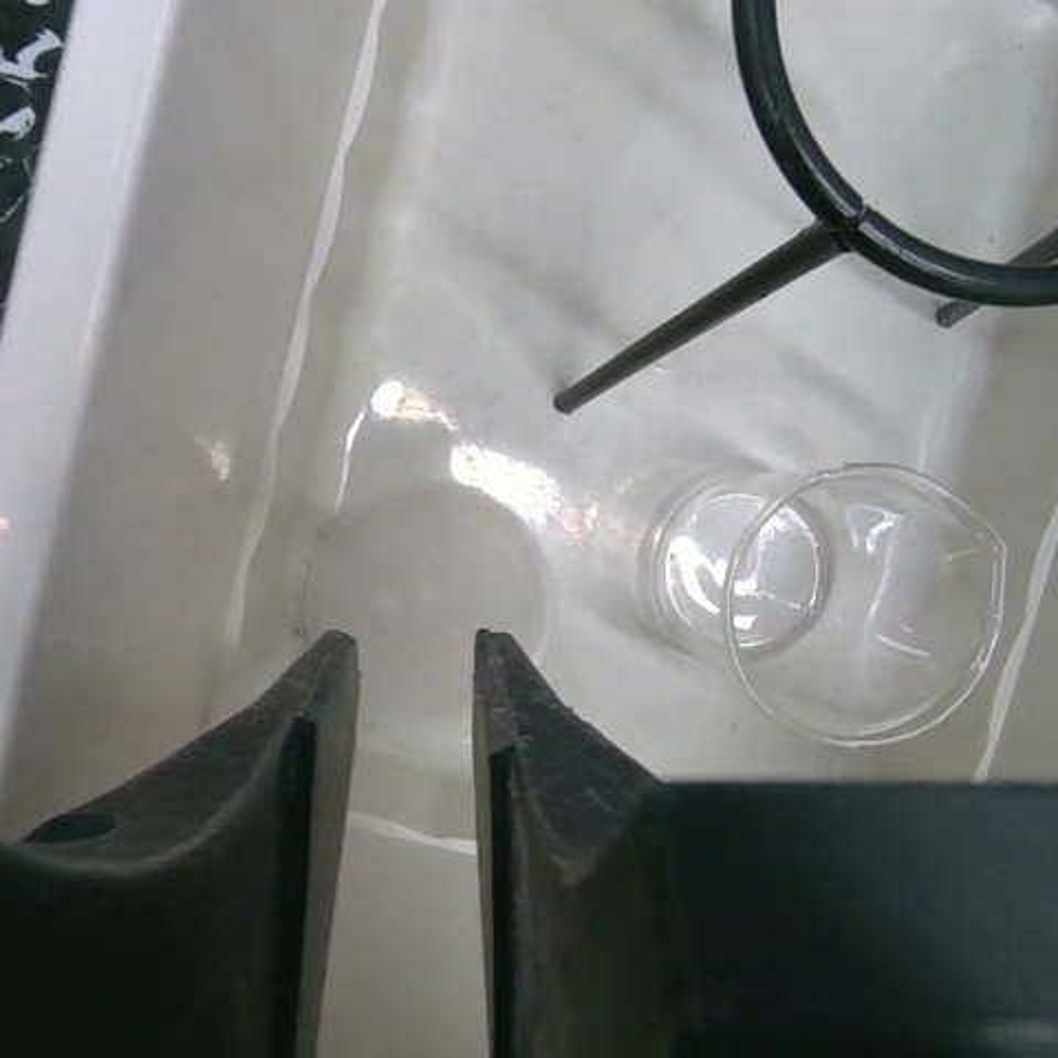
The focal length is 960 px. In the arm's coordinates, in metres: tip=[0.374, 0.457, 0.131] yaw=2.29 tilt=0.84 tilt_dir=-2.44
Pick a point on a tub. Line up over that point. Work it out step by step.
Tub: at (76, 331)
Where the gripper would land: (417, 592)
Error right in the image ≈ -0.036 m
Error up in the image ≈ 0.042 m
Image right, in the arm's axes = (cos(yaw), sin(yaw)) = (cos(2.29), sin(2.29)) = (-0.659, 0.752)
Image up, in the arm's axes = (-sin(yaw), cos(yaw)) = (-0.752, -0.659)
Move = error right * image right + error up * image up = -0.036 * (-0.659, 0.752) + 0.042 * (-0.752, -0.659) = (-0.008, -0.055) m
Target = tip + move = (0.374, 0.457) + (-0.008, -0.055) = (0.366, 0.402) m
Length of the move = sqrt((-0.008)^2 + (-0.055)^2) = 0.056 m
Lined up to begin with (within 0.02 m)? 0.056 >= 0.02, so no
